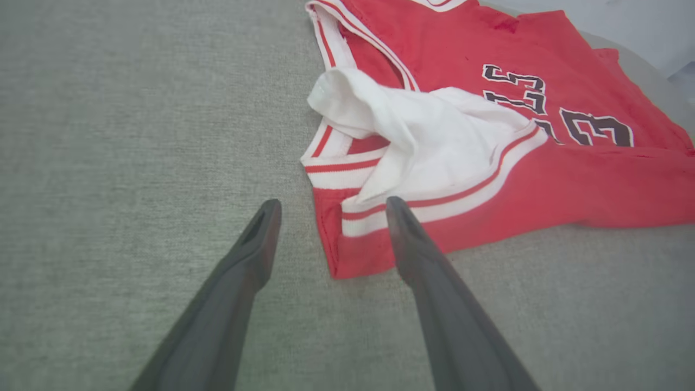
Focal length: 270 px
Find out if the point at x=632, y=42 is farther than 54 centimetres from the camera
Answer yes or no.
Yes
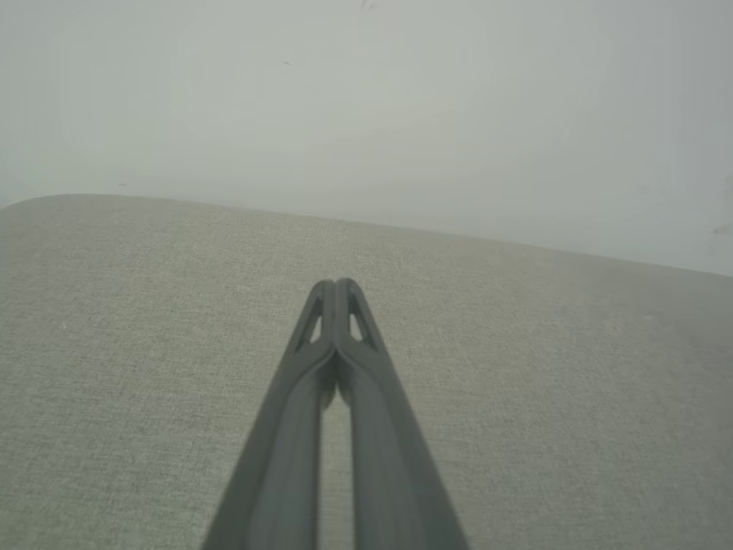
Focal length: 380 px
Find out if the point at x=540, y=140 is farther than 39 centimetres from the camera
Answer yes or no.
Yes
